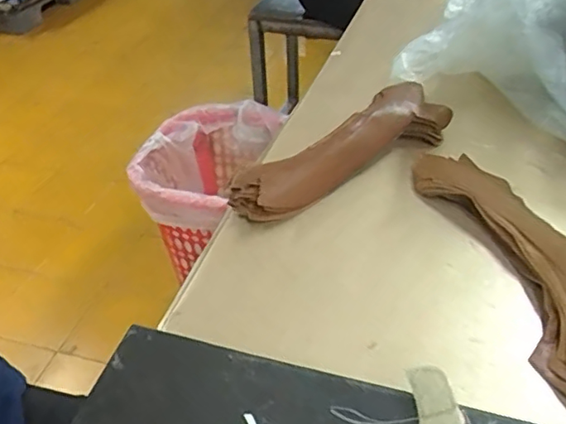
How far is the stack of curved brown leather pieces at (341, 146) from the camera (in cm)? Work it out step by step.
Endpoints: (229, 205), (438, 105)
Physical span ≈ 19.4 cm
Span in pixels = √((438 - 229)² + (205 - 105)²) = 232 px
Focal length ≈ 580 px
Distance = focal length × physical span / span in pixels = 580 × 19.4 / 232 = 48.5 cm
